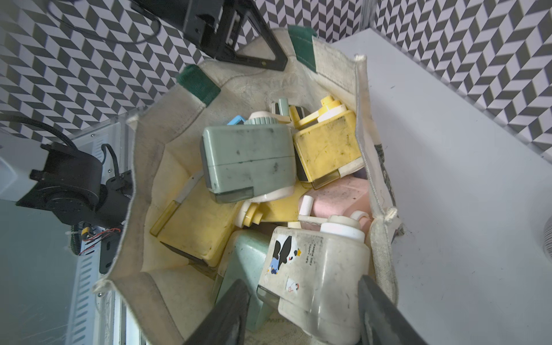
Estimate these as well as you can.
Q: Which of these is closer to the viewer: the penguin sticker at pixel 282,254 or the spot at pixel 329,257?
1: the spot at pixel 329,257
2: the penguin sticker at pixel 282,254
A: 1: the spot at pixel 329,257
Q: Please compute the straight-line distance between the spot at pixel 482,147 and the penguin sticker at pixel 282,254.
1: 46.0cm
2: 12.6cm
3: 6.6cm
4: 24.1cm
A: 1: 46.0cm
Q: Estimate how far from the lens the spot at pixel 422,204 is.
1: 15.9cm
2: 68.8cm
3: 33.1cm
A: 3: 33.1cm
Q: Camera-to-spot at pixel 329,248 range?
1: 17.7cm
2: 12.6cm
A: 2: 12.6cm
